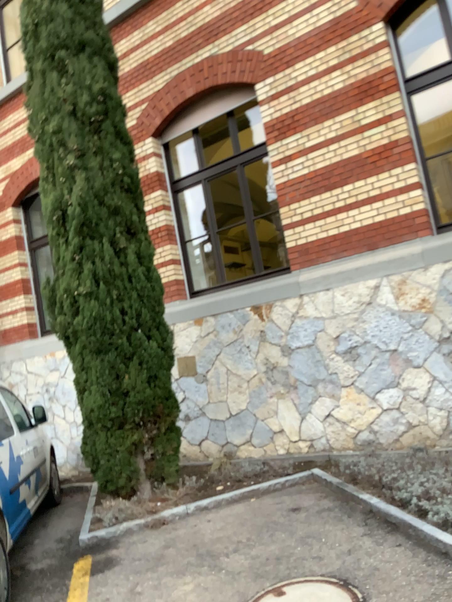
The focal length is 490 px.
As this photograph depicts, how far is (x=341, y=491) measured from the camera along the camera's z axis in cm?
436

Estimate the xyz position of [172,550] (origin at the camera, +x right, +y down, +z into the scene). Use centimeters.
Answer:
(-42, 201, 389)

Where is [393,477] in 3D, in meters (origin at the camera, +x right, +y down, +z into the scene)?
(1.28, 1.39, 3.76)

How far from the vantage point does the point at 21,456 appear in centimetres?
460

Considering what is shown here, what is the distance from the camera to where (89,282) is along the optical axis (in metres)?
4.98

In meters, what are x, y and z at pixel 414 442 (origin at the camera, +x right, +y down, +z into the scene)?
(1.71, 1.33, 4.45)

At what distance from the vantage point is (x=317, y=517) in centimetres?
394

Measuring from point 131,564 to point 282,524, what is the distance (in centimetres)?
121

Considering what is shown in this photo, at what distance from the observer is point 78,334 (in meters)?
4.94

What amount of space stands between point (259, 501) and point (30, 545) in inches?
82.5

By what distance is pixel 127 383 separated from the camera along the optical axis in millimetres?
4914

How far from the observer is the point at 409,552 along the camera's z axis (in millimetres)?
3049

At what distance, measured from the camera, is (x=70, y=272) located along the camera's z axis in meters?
4.98

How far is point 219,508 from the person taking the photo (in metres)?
4.65
